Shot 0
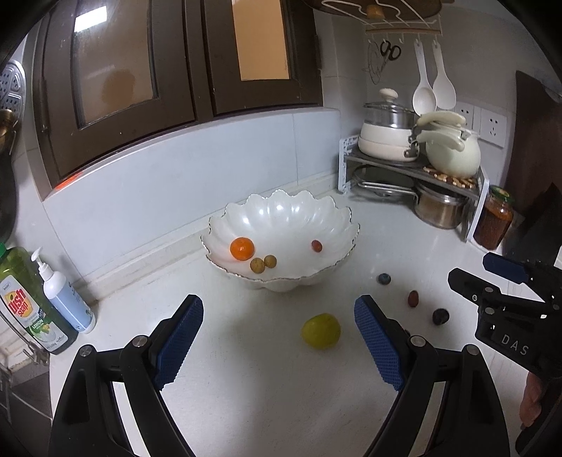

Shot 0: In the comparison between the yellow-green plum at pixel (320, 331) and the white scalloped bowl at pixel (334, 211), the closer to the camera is the yellow-green plum.
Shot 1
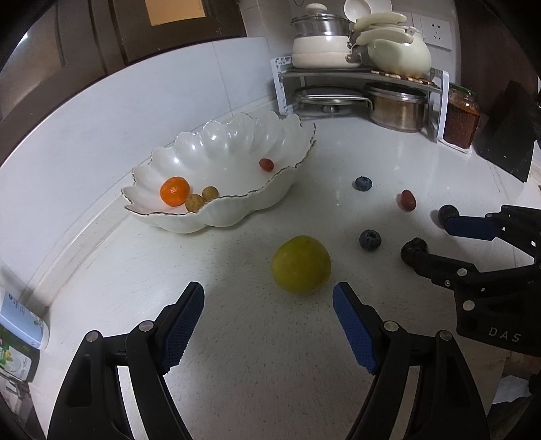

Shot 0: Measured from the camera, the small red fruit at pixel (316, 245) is 40.8 centimeters away.
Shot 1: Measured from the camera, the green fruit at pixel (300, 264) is 15.0 centimeters away.
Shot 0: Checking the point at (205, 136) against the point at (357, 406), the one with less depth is the point at (357, 406).
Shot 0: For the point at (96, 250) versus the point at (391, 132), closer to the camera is the point at (96, 250).
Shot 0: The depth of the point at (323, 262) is 37.8 centimeters.
